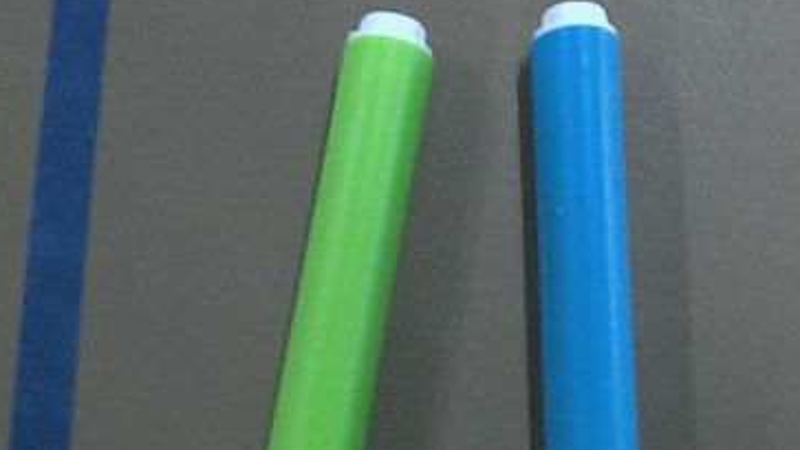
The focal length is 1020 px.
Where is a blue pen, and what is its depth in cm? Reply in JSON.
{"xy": [578, 144], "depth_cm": 16.8}
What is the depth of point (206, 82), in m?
0.182
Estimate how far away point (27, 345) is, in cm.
17.3
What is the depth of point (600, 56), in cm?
17.2
